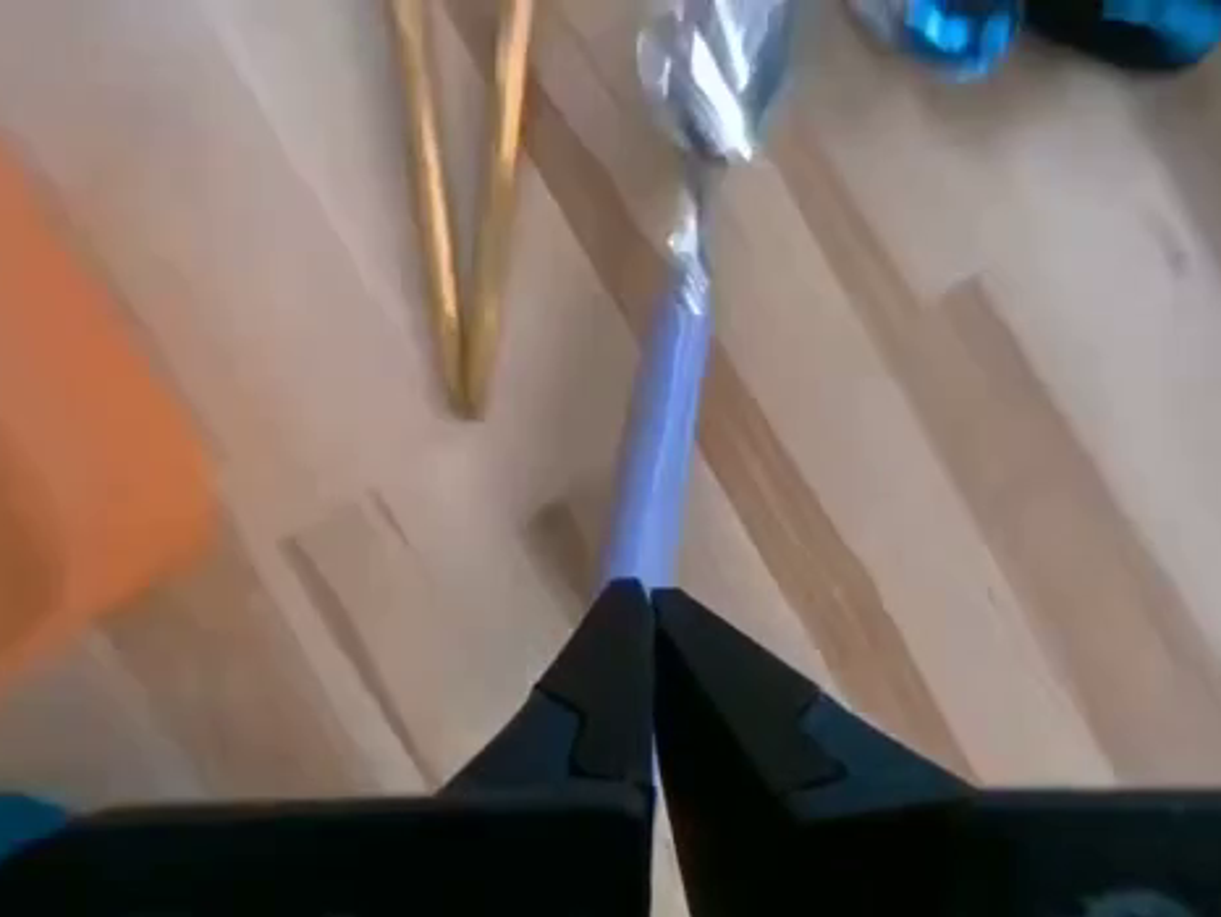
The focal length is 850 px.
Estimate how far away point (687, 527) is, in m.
0.190
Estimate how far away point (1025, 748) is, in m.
0.194
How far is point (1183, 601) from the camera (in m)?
0.192
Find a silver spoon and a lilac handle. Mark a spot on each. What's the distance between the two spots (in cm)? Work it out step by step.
Silver spoon: pixel (716, 43), depth ≈ 17.4 cm
Lilac handle: pixel (640, 546), depth ≈ 18.0 cm
Gap across the image ≈ 10.5 cm
Depth gap = 18.0 − 17.4 = 0.6 cm
Distance = √(gap across the image² + depth gap²) = √(10.5² + 0.6²) = 10.5 cm
